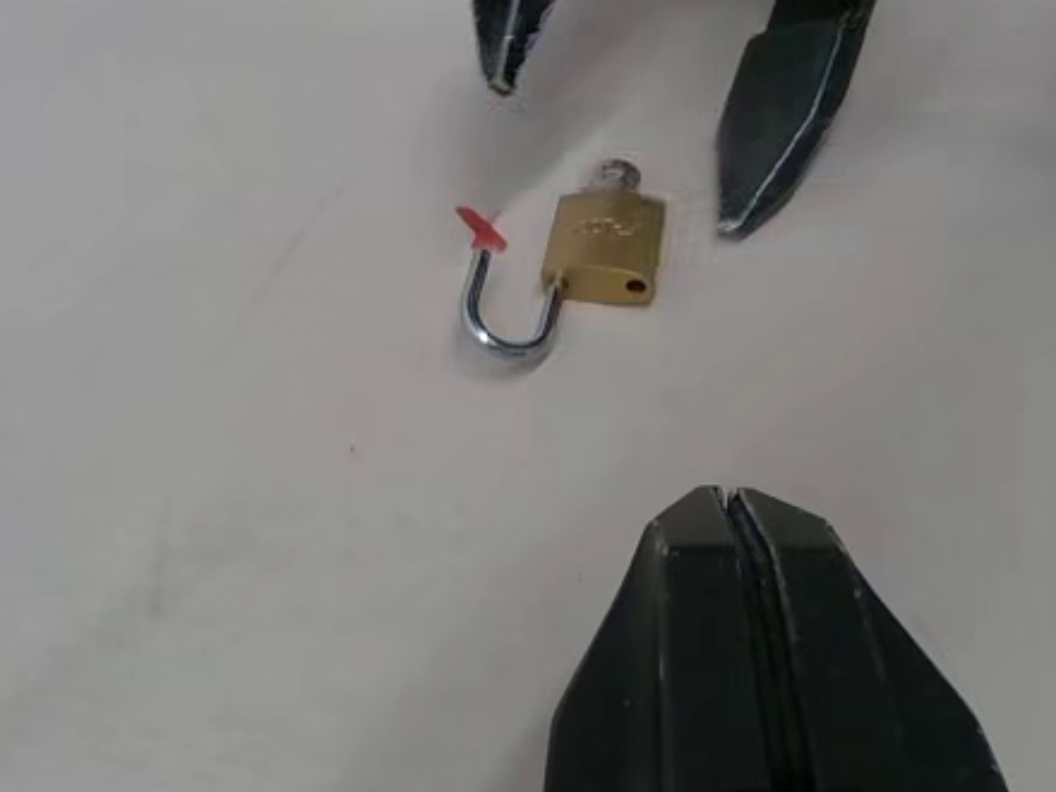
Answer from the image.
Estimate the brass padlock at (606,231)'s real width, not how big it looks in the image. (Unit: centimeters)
roughly 2.2 cm
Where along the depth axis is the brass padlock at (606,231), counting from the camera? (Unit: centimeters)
roughly 19.0 cm
